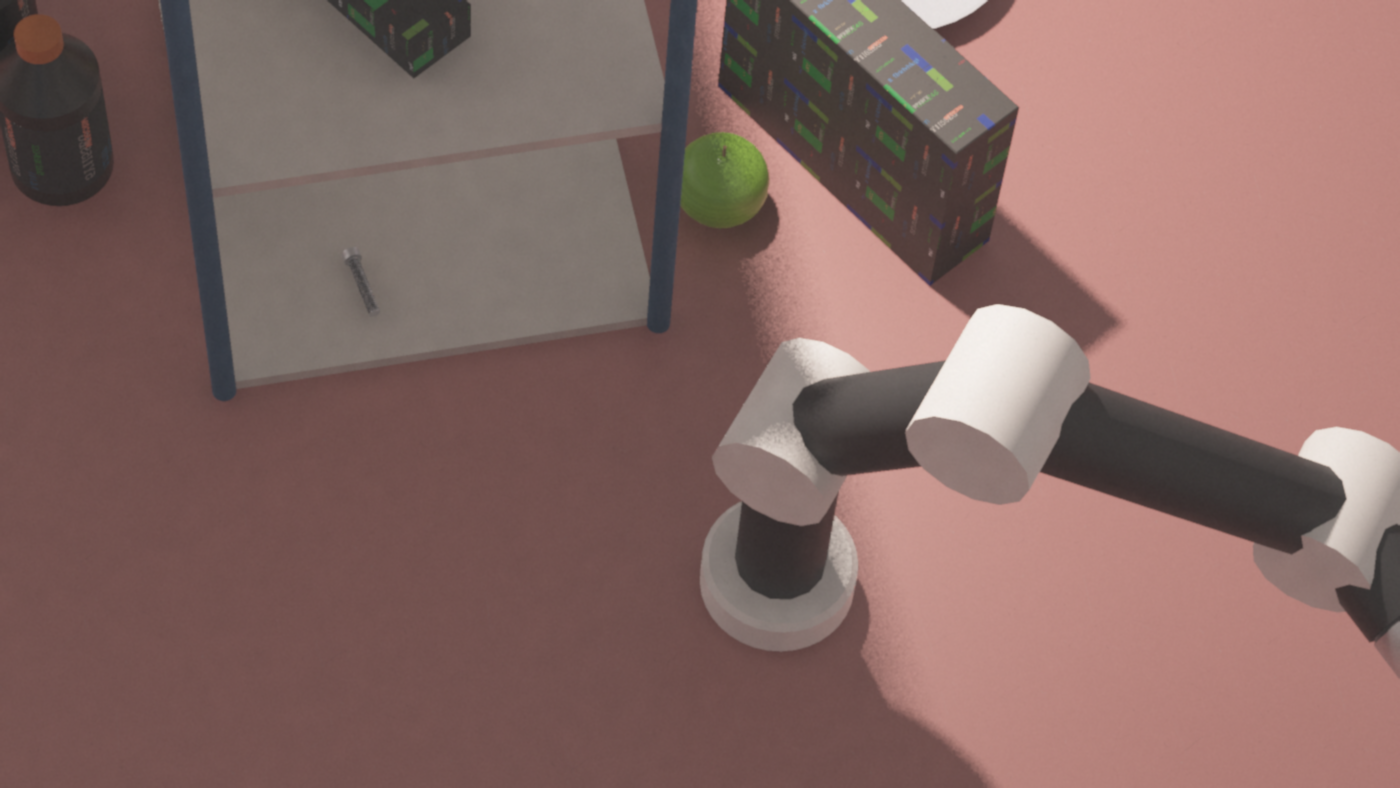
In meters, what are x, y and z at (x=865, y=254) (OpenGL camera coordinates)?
(0.112, 0.094, -2.394)

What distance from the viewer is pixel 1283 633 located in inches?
89.19

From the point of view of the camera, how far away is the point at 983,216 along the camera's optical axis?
2362 mm

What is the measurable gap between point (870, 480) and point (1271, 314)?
306 mm

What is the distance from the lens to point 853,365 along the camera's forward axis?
6.820ft

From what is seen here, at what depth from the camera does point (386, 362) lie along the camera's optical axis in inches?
91.63

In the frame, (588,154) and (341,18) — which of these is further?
(588,154)

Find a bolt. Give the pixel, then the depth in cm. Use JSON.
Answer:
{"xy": [360, 278], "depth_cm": 234.1}

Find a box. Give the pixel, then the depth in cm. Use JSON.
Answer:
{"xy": [876, 118], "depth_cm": 230.2}

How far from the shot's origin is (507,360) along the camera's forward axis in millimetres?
2338

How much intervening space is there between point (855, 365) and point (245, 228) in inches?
19.63

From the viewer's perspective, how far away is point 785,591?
7.252 ft

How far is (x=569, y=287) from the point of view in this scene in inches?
92.82

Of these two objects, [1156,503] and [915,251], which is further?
[915,251]

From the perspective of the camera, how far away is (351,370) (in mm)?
2327

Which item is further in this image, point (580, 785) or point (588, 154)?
point (588, 154)

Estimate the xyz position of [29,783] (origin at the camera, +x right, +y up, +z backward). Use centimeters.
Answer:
(-41.1, -23.9, -216.9)

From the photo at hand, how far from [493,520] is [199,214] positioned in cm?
29.8

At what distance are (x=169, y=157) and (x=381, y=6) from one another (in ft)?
1.048
